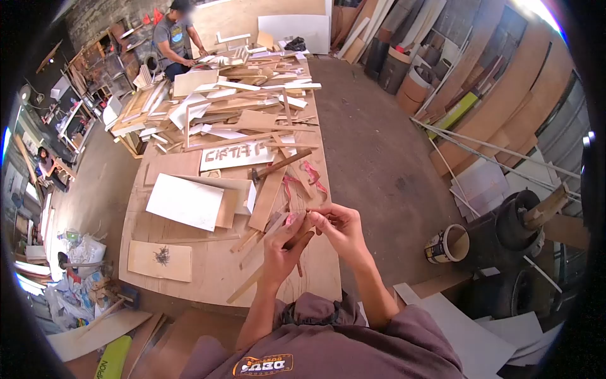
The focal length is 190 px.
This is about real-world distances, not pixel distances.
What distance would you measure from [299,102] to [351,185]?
1.08 meters

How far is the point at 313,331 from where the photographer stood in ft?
1.06

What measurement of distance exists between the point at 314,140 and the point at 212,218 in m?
0.67

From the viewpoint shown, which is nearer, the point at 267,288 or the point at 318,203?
the point at 267,288

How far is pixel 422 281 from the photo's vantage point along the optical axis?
46.66 inches

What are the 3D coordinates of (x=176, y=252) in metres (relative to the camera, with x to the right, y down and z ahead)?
(-0.581, 0.328, 0.724)

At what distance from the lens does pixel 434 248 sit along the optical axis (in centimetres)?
128.1

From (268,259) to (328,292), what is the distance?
0.50m

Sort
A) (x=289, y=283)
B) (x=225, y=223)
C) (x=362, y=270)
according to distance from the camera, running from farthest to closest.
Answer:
(x=225, y=223) > (x=289, y=283) > (x=362, y=270)

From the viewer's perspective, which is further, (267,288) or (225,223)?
(225,223)

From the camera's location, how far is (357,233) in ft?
1.07

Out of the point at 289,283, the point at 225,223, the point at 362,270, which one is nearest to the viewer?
the point at 362,270

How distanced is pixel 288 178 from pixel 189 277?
2.206ft

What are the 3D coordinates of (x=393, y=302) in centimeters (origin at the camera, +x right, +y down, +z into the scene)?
(19.6, 25.5, 32.1)

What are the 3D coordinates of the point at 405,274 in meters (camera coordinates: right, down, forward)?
(0.861, 0.759, 1.302)

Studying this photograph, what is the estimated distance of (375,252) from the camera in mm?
1478

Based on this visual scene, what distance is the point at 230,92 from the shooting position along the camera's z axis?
1087 millimetres

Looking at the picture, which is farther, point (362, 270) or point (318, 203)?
point (318, 203)

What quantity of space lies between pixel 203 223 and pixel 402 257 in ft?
4.97

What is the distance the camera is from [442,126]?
6.012 feet

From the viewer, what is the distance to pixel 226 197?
2.760 feet

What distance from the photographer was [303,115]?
115.2cm

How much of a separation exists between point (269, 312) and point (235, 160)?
0.78 metres
